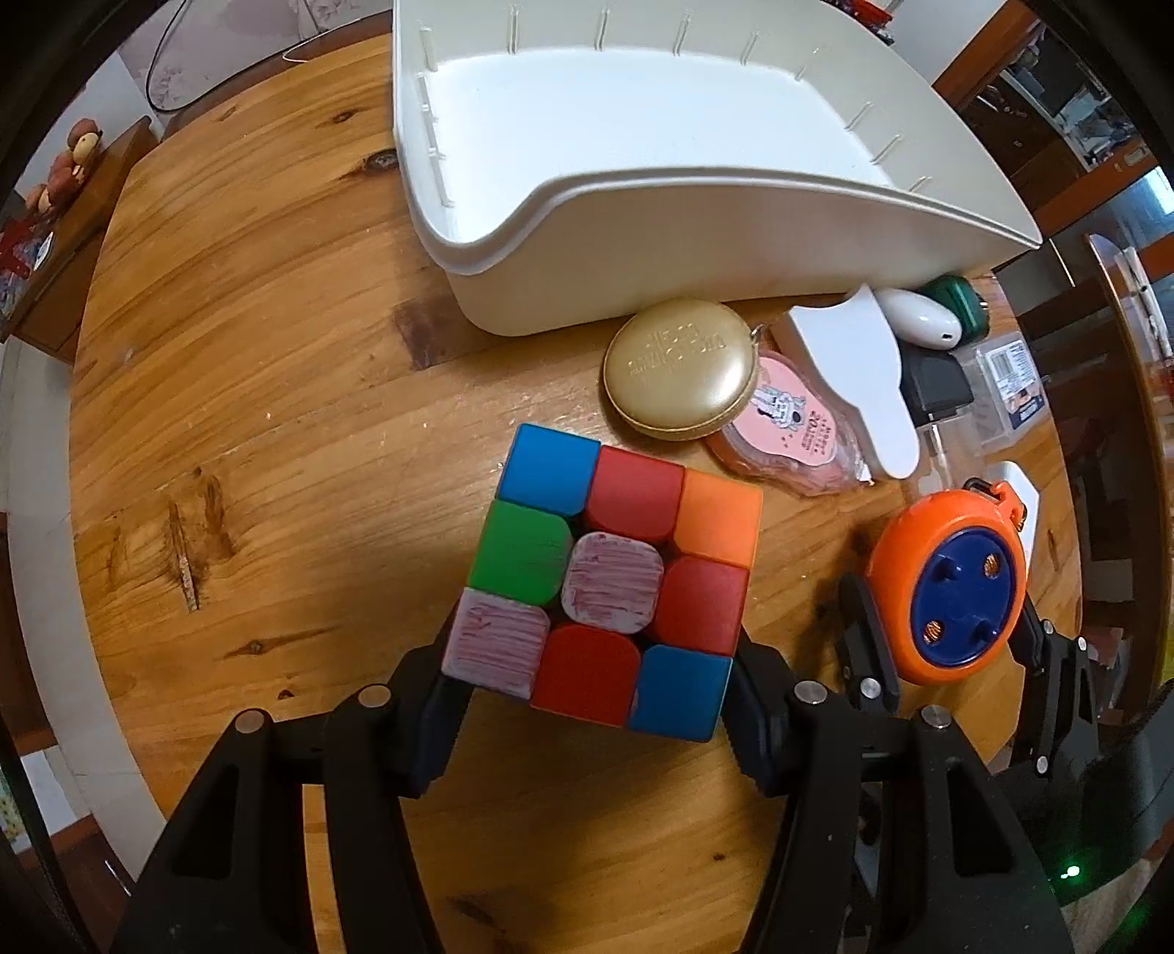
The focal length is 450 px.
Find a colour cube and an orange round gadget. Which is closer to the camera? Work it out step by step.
Colour cube: at (601, 604), depth ≈ 8.5 cm
Orange round gadget: at (947, 568), depth ≈ 12.7 cm
Compare the depths: 8.5 < 12.7
Closer to the camera: colour cube
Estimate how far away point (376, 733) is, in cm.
6.5
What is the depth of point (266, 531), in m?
0.144
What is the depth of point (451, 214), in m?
0.166
